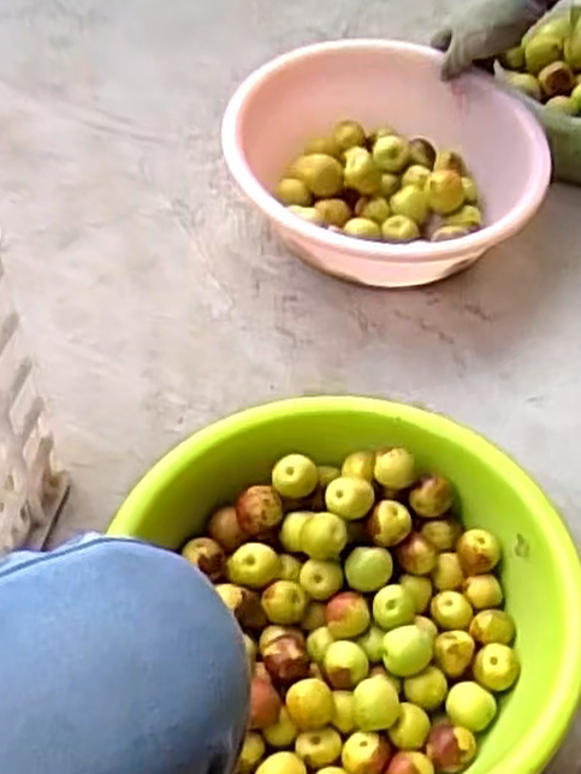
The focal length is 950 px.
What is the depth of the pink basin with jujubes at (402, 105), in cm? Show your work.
Opposite edges: (225, 164), (552, 164)
True span: about 38.6 cm
Apparent span = 552 - 225 = 327 px
Distance = focal length * true span / apparent span = 950 * 38.6 / 327 = 112.1 cm
